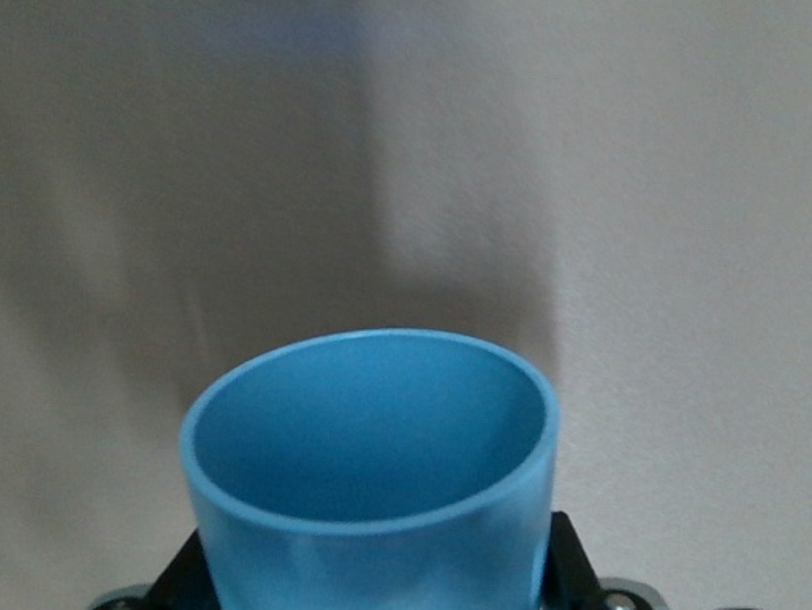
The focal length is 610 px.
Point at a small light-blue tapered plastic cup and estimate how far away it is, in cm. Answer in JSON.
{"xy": [369, 469], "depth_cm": 17.1}
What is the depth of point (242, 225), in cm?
17.0
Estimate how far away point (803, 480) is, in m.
0.198
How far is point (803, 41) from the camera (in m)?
0.169
